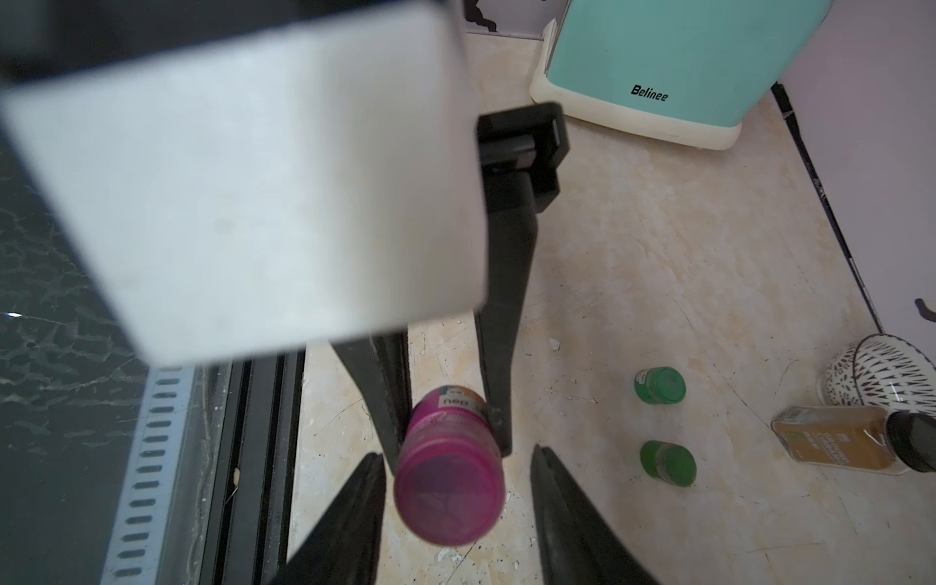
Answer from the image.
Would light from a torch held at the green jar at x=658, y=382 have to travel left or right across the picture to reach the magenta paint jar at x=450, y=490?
Left.
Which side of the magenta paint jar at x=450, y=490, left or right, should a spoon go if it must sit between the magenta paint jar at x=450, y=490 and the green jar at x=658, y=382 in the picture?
Right.
